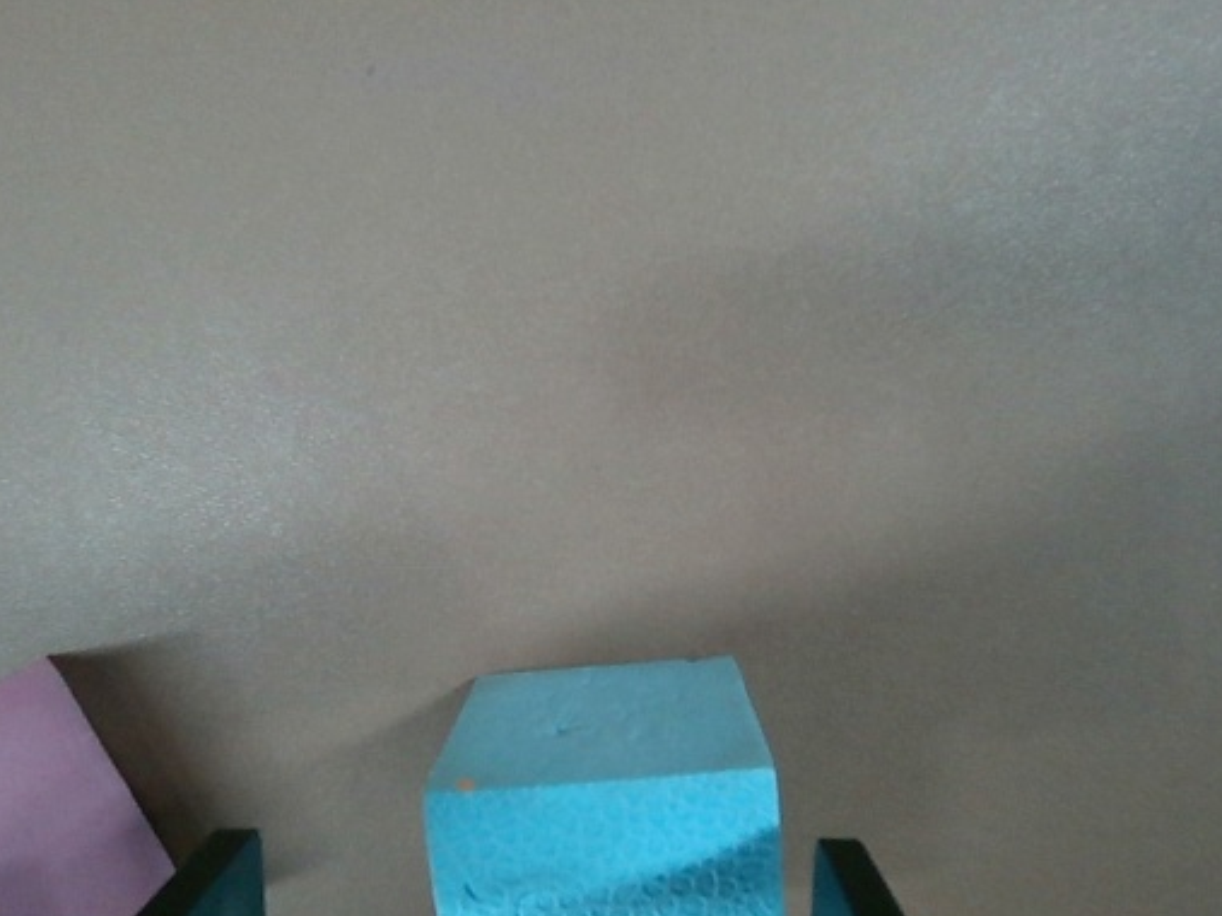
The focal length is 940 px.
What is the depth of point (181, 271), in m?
0.203
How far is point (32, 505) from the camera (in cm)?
21.4
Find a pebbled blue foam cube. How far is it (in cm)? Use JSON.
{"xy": [603, 796], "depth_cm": 15.3}
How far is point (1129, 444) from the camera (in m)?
0.200
